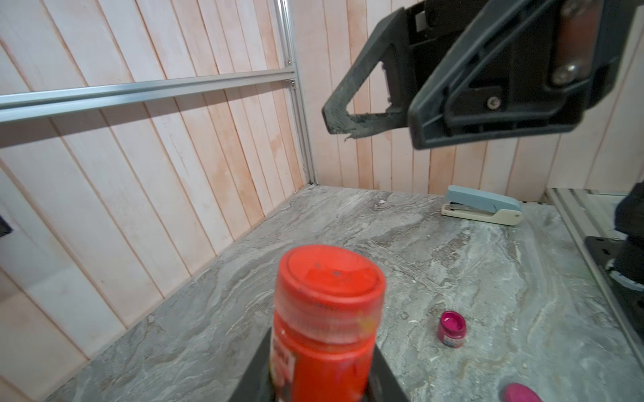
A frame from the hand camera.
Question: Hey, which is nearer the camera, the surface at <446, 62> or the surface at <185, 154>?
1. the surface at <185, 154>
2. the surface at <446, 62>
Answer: 2

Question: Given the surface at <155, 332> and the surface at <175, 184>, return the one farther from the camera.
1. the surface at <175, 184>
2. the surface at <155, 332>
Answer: 1

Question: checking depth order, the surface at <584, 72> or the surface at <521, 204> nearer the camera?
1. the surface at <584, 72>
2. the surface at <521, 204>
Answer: 1

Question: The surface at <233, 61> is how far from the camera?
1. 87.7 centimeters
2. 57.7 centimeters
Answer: 2

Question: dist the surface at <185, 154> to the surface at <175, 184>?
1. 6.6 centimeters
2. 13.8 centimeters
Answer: 1

